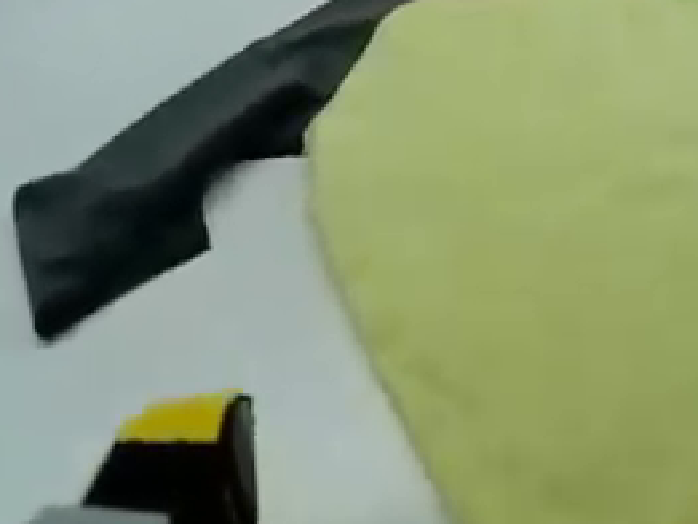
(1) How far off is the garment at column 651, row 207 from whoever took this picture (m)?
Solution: ~0.215 m
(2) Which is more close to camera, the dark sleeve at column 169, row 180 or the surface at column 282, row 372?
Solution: the surface at column 282, row 372
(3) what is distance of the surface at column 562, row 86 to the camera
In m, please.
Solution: ~0.282 m
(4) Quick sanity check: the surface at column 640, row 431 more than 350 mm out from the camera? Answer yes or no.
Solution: no
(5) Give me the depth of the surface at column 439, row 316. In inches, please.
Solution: ~8.1 in
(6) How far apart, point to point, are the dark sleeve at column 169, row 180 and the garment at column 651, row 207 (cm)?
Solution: ~22.7 cm
